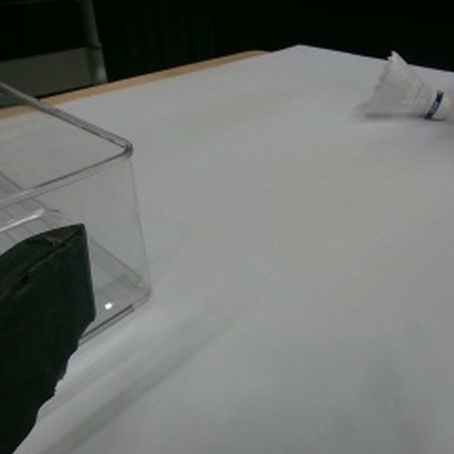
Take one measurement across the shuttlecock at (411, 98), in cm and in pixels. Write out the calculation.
True size ~ 7.9 cm
Edges: (378, 82), (447, 117)
Apparent size = sqrt((447 - 378)**2 + (117 - 82)**2) = 77 px
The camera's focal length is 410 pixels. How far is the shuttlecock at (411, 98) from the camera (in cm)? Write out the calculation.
Depth = focal length * true size / apparent size = 410 * 7.9 / 77 = 42.1 cm
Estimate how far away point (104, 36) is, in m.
1.590
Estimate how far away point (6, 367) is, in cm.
6.1
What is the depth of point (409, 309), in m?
0.200
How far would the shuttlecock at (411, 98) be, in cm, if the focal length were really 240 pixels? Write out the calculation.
Depth = focal length * true size / apparent size = 240 * 7.9 / 77 = 24.6 cm
